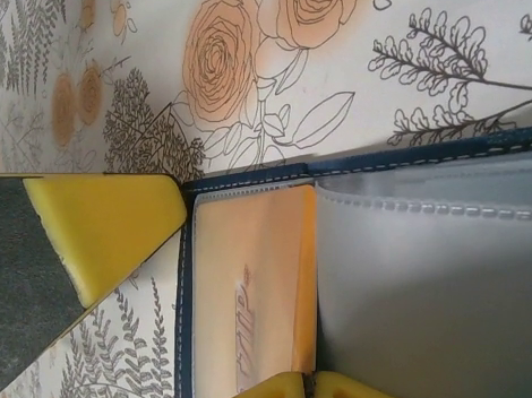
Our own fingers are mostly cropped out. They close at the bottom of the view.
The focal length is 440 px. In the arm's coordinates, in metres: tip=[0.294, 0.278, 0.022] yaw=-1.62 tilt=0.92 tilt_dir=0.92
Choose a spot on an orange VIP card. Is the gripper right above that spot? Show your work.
Orange VIP card: pixel (255, 280)
Where the gripper would land: (332, 386)
Offset right in the picture ≈ -0.025 m
Offset up in the picture ≈ 0.023 m
Picture right, in the arm's axes = (cos(yaw), sin(yaw)) = (cos(-1.62), sin(-1.62)) = (-0.049, -0.999)
Picture up, in the arm's axes = (-sin(yaw), cos(yaw)) = (0.999, -0.049)
Move = offset right · picture right + offset up · picture up = -0.025 · (-0.049, -0.999) + 0.023 · (0.999, -0.049) = (0.024, 0.024) m
Target = tip + move = (0.294, 0.278) + (0.024, 0.024) = (0.318, 0.302) m
Distance to move = √(0.024² + 0.024²) = 0.034 m
Lined up (within 0.02 m)? 0.034 ≥ 0.02, so no
